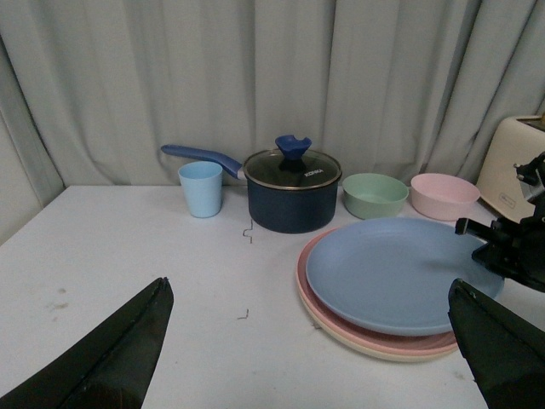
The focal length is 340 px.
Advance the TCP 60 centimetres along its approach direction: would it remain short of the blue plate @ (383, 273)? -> no
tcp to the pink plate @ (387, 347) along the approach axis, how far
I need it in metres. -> 0.156 metres or so.
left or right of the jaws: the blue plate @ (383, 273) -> Confirmed: right.
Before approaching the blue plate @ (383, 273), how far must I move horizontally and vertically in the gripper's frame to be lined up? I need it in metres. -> It's 0.140 metres right and 0.230 metres down.
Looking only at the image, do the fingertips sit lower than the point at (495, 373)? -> No.
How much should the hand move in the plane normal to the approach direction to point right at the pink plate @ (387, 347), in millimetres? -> The gripper should go 111 millimetres right and 231 millimetres down.
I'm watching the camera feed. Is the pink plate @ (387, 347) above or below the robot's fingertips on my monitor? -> In the picture, the pink plate @ (387, 347) is below the robot's fingertips.
